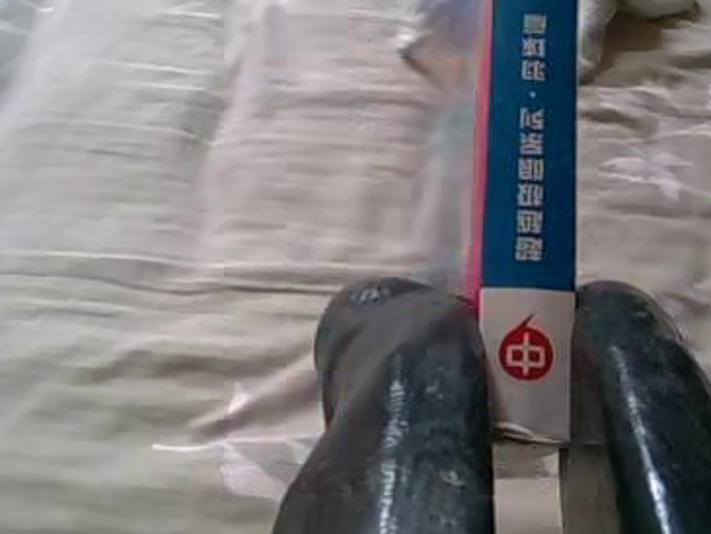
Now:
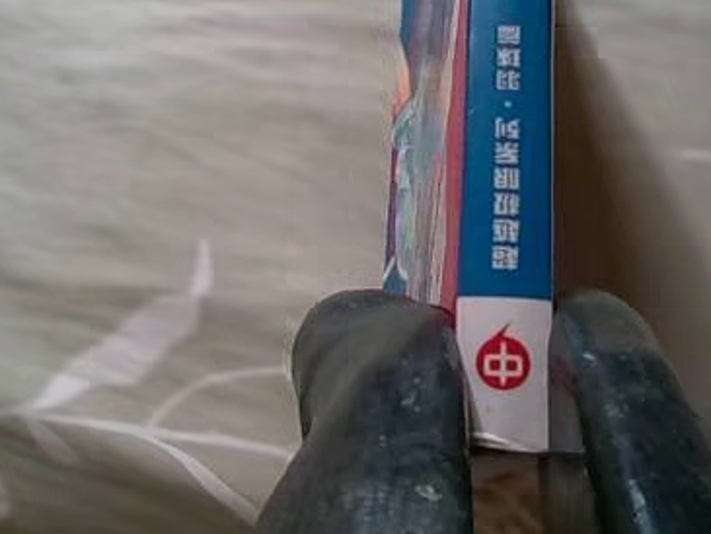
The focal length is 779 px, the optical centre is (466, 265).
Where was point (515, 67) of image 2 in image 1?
moved
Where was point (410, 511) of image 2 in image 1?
on the gripper
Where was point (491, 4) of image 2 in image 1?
moved
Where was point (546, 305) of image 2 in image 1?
on the gripper
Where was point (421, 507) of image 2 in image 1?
on the gripper
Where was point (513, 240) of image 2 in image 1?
moved
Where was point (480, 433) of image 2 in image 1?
on the gripper
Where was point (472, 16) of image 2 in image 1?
moved
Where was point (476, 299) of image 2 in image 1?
moved
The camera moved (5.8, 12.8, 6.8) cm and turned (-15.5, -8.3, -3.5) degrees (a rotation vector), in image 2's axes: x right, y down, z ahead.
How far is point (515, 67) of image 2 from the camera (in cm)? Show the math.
Match in image 1: it moved, so can't triangulate
Depth ≈ 10.0 cm
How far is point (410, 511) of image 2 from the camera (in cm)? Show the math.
Match in image 1: it moves with the camera, so can't triangulate
Depth ≈ 5.8 cm
